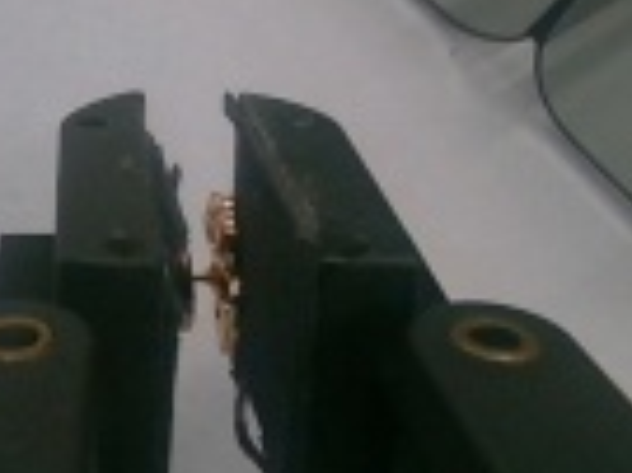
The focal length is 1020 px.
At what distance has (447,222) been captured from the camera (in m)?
0.166

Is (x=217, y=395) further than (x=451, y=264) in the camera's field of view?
No

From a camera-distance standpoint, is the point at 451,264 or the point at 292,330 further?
the point at 451,264

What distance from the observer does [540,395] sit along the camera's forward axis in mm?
72

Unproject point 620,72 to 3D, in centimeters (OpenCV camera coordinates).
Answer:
(4.9, -2.7, 18.0)

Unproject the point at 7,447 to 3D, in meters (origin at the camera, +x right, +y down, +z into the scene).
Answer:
(-0.019, 0.013, 0.061)

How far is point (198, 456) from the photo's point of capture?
0.133 m

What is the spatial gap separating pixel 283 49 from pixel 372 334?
0.099 metres

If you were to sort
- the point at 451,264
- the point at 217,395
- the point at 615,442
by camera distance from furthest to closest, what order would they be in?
the point at 451,264 > the point at 217,395 > the point at 615,442

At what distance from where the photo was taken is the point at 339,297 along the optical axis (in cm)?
8.0

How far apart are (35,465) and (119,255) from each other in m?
0.023

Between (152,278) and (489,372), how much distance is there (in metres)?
0.025

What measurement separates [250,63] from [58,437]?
114mm

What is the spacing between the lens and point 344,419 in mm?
82

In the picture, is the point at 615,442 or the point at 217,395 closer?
the point at 615,442

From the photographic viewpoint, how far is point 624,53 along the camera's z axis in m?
0.179

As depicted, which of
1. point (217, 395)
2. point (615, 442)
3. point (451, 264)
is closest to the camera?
point (615, 442)

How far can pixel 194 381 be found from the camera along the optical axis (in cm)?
12.9

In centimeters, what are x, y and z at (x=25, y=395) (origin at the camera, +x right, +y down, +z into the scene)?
(-1.9, 1.1, 6.5)

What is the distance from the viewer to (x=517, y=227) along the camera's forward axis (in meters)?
0.170

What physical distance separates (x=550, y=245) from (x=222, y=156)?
0.053 m

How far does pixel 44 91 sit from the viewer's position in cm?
15.1

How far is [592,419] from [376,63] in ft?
0.375
